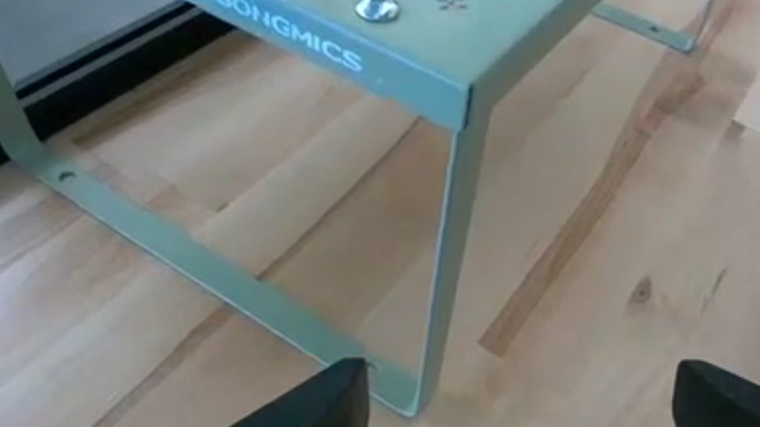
The distance from the fingertips to the green stand at <419, 28> is 7.6 cm.
